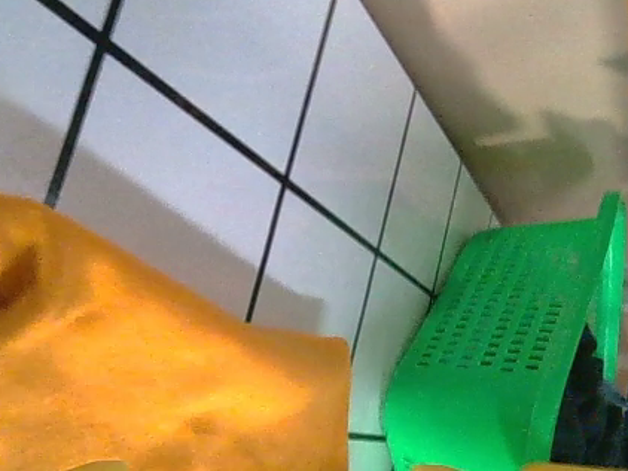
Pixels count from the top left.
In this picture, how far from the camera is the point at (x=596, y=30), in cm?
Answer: Around 30.2 centimeters.
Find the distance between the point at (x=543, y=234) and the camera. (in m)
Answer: Around 0.412 meters.
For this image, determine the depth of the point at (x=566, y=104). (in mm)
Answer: Around 371 millimeters.
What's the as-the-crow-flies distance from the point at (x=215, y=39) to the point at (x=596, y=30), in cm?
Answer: Around 20.0 centimeters.
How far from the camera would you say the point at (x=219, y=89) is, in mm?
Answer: Around 204 millimeters.
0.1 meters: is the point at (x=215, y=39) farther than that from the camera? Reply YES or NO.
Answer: YES.
